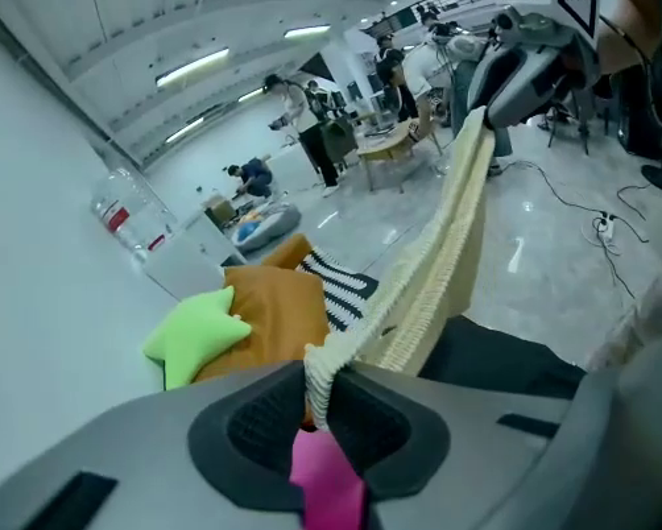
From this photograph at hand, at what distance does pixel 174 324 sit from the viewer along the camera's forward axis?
1.379 feet

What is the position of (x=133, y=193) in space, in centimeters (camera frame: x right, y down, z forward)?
(-97.5, -36.4, 69.5)

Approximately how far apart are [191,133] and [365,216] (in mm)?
4369

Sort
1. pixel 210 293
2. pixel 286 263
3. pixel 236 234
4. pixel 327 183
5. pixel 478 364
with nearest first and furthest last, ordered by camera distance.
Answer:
pixel 478 364 → pixel 210 293 → pixel 286 263 → pixel 236 234 → pixel 327 183

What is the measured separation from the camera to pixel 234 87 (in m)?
3.243

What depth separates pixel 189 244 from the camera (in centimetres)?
87.7

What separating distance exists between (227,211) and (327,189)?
7.167 ft

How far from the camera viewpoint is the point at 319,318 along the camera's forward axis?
614 millimetres

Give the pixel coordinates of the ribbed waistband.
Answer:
(445, 244)

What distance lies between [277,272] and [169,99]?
3.957 m

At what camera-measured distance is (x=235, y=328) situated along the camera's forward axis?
0.439 m

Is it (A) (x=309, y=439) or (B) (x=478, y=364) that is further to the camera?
(B) (x=478, y=364)

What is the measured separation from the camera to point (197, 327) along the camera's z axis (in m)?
0.418

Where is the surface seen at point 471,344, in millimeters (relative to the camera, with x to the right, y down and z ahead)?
(349, 195, 430)

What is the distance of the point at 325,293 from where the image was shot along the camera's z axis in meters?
0.767

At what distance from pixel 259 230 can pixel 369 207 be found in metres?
1.220

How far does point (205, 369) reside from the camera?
15.36 inches

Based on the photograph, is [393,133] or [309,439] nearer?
[309,439]
